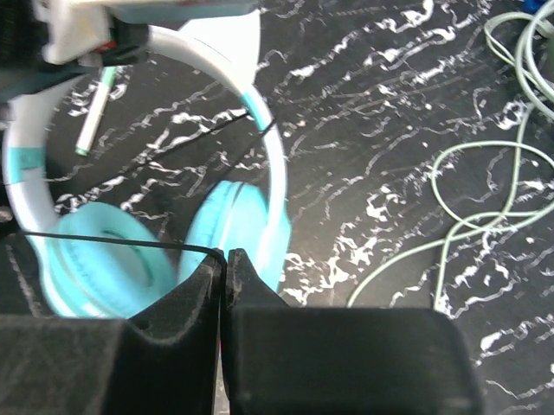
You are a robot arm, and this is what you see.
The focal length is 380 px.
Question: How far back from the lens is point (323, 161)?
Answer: roughly 44.9 centimetres

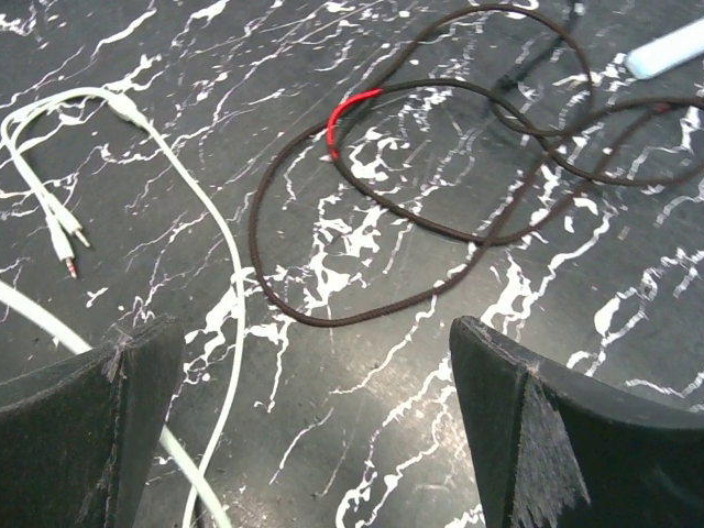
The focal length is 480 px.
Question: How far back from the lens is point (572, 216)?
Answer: roughly 32.4 centimetres

